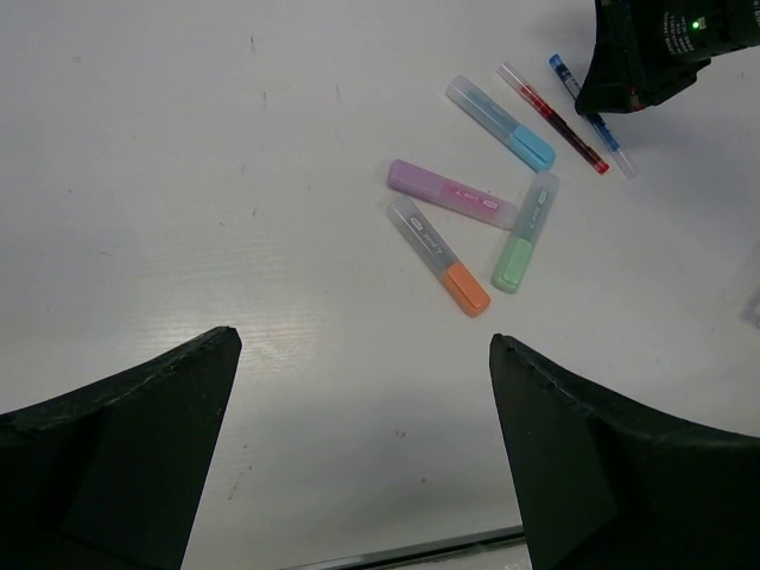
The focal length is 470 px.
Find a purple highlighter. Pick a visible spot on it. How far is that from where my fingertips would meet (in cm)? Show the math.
Where the fingertips would meet: pixel (361, 341), depth ≈ 14.9 cm
Purple highlighter: pixel (451, 194), depth ≈ 39.4 cm
Ahead = object depth - fingertip depth = 39.4 - 14.9 = 24.5 cm
Right of the fingertips ≈ 6.7 cm
Down from the fingertips ≈ -9.7 cm
Total distance = sqrt(ahead^2 + right^2 + down^2) = sqrt(24.5^2 + 6.7^2 + (-9.7)^2) = 27.2 cm
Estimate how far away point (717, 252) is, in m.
0.45
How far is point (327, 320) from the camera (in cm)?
37.1
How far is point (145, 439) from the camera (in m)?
0.09
